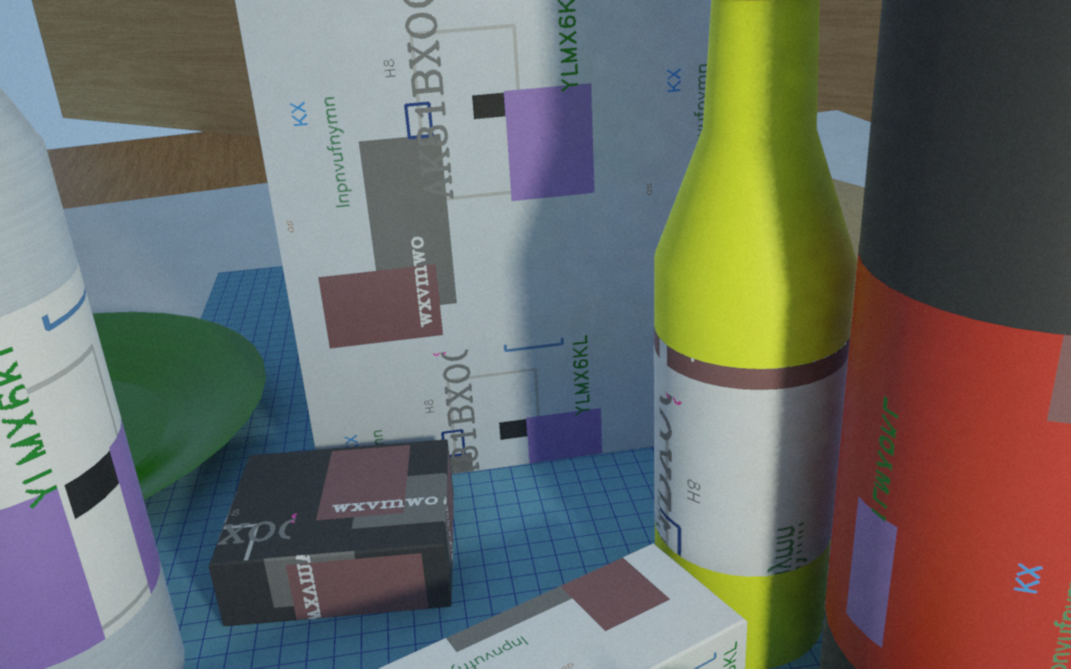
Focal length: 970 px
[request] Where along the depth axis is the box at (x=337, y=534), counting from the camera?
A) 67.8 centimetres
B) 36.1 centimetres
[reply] B
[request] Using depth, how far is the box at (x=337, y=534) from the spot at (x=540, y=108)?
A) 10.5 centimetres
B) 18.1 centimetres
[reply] B
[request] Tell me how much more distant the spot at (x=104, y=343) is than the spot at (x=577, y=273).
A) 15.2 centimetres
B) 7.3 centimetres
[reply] A
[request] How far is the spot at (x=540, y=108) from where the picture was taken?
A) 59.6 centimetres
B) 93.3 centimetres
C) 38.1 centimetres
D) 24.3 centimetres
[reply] C
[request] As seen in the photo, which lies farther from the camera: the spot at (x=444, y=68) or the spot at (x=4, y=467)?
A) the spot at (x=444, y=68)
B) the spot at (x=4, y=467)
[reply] A
